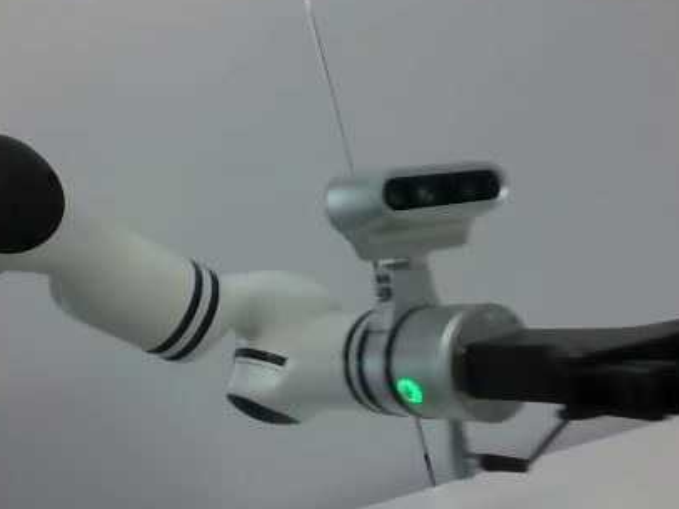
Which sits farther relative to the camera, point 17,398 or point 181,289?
point 17,398

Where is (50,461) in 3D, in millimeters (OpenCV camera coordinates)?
(-247, 177, 872)

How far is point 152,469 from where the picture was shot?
87.7 centimetres

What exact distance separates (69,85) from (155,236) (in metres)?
0.148

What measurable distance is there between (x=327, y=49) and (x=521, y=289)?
0.274m

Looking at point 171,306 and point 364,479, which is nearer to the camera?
point 171,306

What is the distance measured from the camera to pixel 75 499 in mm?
874

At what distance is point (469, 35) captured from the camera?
891 millimetres

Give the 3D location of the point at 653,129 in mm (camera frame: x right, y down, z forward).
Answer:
(280, -112, 906)

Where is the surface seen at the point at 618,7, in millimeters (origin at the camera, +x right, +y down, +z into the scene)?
(247, -219, 898)

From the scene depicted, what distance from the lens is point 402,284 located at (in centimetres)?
53.2

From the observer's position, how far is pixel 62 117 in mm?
869

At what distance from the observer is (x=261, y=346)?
1.911 feet

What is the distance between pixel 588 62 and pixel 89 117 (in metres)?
0.440

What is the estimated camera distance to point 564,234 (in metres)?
0.905

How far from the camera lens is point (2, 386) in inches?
34.13

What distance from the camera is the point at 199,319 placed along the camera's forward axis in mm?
556

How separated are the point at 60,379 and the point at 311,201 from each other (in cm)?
26.4

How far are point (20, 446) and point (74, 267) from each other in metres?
0.413

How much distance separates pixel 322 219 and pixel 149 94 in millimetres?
185

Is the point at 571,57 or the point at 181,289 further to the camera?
the point at 571,57
